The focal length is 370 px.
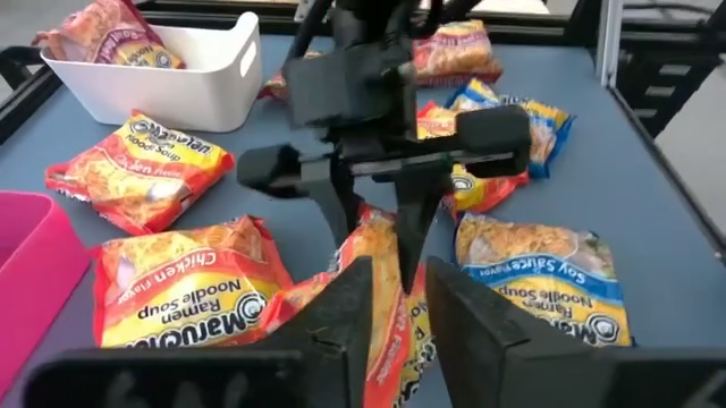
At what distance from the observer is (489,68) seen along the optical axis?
1.557 ft

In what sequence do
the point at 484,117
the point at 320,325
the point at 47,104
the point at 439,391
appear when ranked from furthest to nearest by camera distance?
the point at 47,104 → the point at 439,391 → the point at 484,117 → the point at 320,325

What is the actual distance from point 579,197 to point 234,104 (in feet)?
1.23

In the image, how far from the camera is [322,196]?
230 millimetres

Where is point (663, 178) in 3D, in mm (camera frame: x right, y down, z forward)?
(319, -31, 391)

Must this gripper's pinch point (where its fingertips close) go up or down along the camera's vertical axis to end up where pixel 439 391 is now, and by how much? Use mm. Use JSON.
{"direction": "down", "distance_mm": 108}

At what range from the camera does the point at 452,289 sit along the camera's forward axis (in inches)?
3.18

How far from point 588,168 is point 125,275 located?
1.459ft

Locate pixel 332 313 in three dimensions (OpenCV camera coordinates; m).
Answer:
(-0.006, 0.020, 0.069)

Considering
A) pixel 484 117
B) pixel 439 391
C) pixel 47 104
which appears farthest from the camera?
pixel 47 104

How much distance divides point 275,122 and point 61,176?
209 mm

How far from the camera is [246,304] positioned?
25.3 centimetres

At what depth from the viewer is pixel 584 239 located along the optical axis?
0.30 metres

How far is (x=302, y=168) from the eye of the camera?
236 mm

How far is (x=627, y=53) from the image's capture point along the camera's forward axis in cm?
57.5

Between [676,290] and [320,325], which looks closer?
[320,325]

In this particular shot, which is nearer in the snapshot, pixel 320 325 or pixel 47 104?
pixel 320 325

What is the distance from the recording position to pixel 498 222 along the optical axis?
0.32 m

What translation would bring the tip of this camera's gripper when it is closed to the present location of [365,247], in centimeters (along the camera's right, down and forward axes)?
(-1.0, 0.2, 8.1)

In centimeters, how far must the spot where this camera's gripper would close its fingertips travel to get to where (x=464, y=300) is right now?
3.6

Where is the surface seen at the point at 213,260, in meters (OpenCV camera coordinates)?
(-0.109, 0.038, 0.262)

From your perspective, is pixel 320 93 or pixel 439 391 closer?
pixel 320 93

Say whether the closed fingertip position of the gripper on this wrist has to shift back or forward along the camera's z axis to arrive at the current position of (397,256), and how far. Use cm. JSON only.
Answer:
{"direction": "forward", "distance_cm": 9.6}

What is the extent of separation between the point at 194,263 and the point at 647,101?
750 millimetres

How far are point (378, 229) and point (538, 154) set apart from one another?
24.8 cm

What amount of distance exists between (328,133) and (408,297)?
11.2cm

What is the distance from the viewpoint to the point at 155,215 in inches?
12.03
